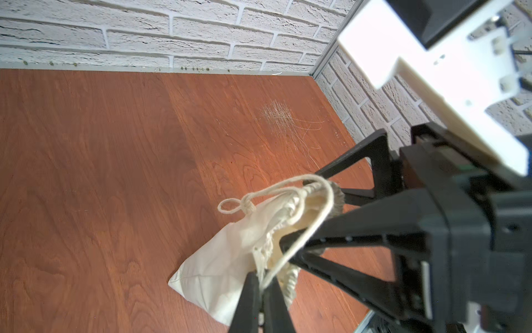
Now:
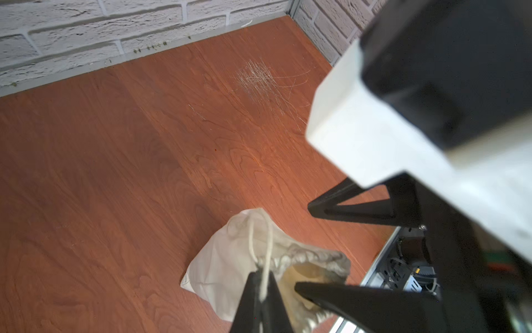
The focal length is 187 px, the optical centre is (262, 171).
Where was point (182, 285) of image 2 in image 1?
[170, 283]
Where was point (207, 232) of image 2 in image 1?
[207, 235]
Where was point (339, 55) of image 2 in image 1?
[350, 116]
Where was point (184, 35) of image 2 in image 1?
[225, 67]
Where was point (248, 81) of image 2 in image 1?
[270, 115]
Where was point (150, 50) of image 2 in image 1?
[194, 70]
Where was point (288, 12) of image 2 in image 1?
[311, 74]
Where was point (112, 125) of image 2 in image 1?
[147, 117]
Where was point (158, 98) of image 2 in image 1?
[191, 106]
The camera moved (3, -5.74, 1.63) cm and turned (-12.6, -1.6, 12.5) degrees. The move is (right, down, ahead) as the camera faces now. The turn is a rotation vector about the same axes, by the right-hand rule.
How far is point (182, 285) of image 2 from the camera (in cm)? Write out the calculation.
Same point in image 1: (170, 283)
Lens distortion: small, but non-square pixels can throw off triangulation
Depth by eye: about 32.1 cm
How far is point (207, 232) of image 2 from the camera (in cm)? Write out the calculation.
Same point in image 1: (207, 235)
Lens distortion: small
With the camera's turn undone = (207, 235) rotated by (12.6, 1.6, -12.5) degrees = (225, 201)
Disparity in y = 201 - 232 = -31 px
Pixels from centre = 201 - 171 = 30 px
Depth = (focal length * move down - pixels from centre * move ahead) / disparity = (187 * (-5.74) - 30 * 1.63) / (-31) = (-1073.38 - 48.9) / (-31) = -1122.28 / (-31) = 36.2 cm
